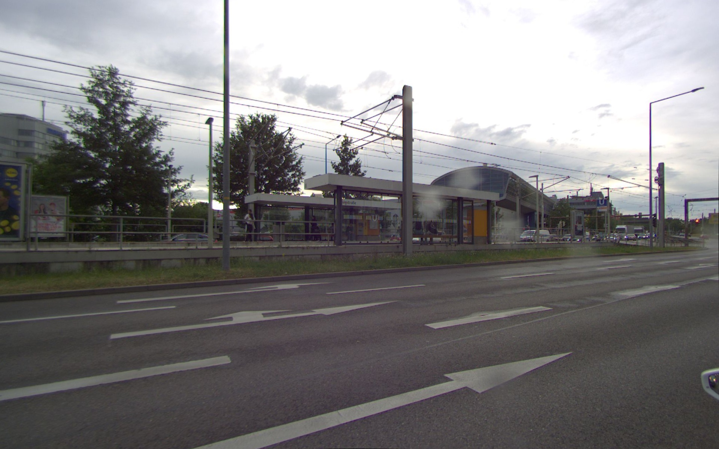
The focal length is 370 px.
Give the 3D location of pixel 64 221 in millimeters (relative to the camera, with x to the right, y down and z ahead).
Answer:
(-14189, -256, 17600)

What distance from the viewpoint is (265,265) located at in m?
10.9

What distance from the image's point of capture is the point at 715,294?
860 centimetres

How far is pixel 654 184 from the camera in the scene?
32.8 m

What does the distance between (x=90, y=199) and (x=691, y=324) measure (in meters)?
36.3

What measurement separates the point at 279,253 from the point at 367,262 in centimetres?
313

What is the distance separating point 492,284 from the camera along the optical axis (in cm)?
977

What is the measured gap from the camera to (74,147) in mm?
28188

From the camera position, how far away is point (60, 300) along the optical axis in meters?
7.20

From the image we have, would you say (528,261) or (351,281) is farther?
(528,261)

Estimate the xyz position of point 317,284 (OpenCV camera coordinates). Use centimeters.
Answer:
(-114, 139, 940)

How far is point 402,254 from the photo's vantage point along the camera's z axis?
15055 millimetres

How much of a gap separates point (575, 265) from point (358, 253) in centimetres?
842

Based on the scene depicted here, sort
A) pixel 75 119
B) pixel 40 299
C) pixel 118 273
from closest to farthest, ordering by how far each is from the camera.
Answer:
pixel 40 299 < pixel 118 273 < pixel 75 119

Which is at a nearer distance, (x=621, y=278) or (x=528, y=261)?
(x=621, y=278)

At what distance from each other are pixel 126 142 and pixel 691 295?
31920mm

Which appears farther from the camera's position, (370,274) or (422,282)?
(370,274)

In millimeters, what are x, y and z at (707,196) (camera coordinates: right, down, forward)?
(38476, -3303, 41099)

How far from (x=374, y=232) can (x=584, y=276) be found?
17.5 meters

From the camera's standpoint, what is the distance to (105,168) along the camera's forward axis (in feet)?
87.8

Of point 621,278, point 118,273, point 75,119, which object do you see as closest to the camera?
point 118,273

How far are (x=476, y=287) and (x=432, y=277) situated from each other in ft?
5.62

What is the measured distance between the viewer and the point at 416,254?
14461mm
